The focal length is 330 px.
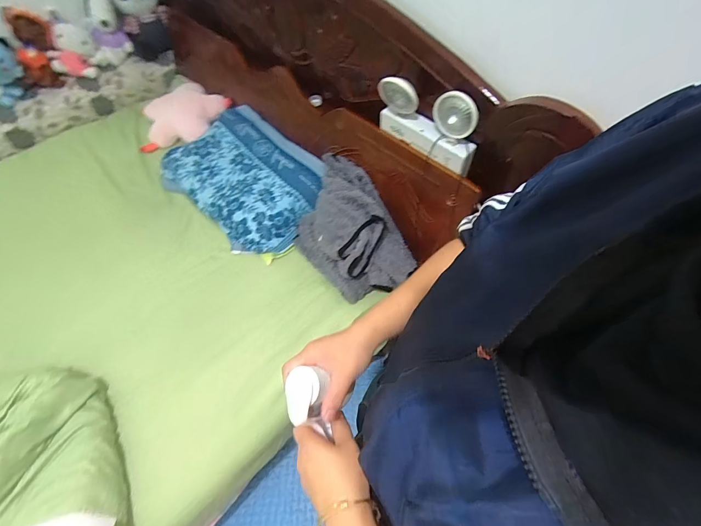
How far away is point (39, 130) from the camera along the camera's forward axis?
1.223 meters

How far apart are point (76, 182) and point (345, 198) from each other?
3.020ft

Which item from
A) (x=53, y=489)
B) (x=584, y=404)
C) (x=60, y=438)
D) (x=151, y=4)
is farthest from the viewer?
(x=151, y=4)

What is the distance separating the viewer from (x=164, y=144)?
4.086 ft

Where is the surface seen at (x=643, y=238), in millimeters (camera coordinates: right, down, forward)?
(155, -13, 174)

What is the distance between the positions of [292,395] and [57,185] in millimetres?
1217

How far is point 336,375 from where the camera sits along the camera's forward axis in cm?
37.3

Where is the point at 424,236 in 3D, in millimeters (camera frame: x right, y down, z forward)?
(205, -73, 906)

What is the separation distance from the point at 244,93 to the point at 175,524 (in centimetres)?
144.7

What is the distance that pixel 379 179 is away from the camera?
37.66 inches

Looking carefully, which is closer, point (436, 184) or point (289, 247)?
point (436, 184)

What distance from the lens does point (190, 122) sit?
4.111ft

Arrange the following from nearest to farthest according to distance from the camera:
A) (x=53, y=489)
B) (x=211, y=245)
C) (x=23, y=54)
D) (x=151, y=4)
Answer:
(x=53, y=489) → (x=211, y=245) → (x=23, y=54) → (x=151, y=4)

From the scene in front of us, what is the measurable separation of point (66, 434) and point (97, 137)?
3.382 feet

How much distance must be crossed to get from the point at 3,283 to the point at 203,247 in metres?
0.556

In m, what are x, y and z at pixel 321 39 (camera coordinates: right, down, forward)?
(-0.083, -0.642, 0.945)

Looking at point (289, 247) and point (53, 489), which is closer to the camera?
point (53, 489)

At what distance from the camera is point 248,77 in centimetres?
123.8

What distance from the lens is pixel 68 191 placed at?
3.532 ft

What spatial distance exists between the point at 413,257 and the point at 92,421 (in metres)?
0.859

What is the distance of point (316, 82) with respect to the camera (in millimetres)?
1004

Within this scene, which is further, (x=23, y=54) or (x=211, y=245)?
(x=23, y=54)

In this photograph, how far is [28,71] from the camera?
1202 millimetres
